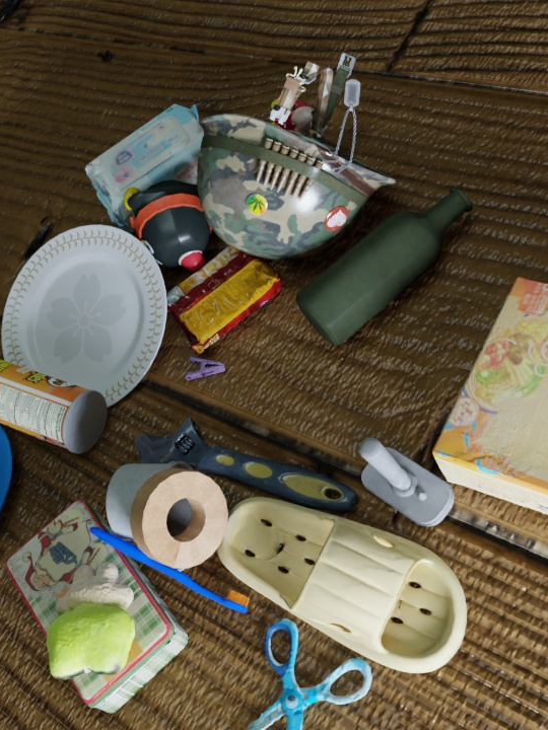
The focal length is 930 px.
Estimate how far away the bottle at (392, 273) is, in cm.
99.2
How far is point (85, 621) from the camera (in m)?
0.867
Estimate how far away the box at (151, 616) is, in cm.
95.6
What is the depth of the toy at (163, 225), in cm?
114.2
